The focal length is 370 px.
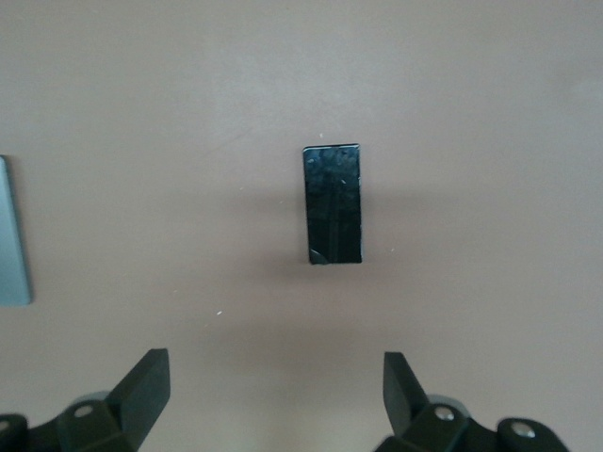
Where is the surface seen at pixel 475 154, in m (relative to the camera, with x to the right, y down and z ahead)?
(0.219, -0.093, 0.463)

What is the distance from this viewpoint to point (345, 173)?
1.513ft

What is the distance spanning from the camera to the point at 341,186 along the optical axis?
465 millimetres

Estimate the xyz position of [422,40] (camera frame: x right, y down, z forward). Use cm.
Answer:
(14.2, -22.4, 43.4)

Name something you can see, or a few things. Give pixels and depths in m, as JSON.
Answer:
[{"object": "phone", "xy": [334, 205], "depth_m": 0.472}]

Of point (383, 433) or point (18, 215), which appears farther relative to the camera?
point (383, 433)

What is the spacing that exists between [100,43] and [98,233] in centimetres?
24.1

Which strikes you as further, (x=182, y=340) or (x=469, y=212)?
(x=182, y=340)

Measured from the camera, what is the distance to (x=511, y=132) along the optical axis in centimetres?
45.5

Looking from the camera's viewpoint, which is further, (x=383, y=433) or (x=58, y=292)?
(x=383, y=433)

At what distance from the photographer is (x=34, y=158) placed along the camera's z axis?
475mm

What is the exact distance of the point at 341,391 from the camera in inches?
21.45

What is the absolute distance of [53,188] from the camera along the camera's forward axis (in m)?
0.48

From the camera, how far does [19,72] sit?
1.481 feet

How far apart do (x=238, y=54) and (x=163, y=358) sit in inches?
15.67

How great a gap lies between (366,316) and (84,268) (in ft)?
1.33

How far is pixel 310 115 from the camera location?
1.499ft

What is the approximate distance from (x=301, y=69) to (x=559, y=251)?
1.370 feet
